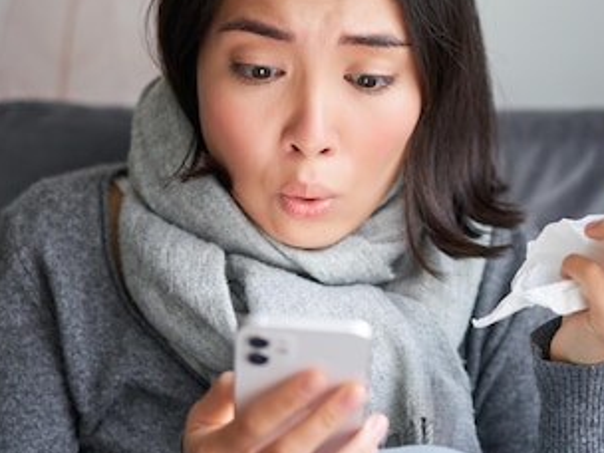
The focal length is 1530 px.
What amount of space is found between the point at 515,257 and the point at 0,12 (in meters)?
0.90

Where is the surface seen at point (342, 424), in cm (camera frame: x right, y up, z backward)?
(3, -13, -99)

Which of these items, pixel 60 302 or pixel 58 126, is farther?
pixel 58 126

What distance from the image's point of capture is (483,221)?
1.45 metres

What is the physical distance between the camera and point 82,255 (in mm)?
1386

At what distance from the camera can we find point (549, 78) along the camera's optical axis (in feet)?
6.60

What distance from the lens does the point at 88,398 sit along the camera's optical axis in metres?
1.36

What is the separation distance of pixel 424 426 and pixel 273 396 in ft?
1.24

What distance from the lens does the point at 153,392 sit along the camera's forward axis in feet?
4.49

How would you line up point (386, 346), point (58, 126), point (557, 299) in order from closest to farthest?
point (557, 299), point (386, 346), point (58, 126)

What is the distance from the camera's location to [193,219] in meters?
1.36

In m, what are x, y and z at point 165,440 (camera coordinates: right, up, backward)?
(-0.12, -0.19, -1.37)

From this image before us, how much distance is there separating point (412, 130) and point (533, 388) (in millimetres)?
297

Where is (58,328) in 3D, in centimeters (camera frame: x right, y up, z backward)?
(-21, -9, -136)

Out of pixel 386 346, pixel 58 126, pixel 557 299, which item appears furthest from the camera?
pixel 58 126

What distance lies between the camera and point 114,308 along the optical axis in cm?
138

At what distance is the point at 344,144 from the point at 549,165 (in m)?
0.47

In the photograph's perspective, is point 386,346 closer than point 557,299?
No

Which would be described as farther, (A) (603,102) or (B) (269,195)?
(A) (603,102)

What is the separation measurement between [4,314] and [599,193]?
664mm

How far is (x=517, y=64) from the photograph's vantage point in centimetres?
201

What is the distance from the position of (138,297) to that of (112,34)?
0.78 metres

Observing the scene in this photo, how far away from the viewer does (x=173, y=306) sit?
1.33 metres
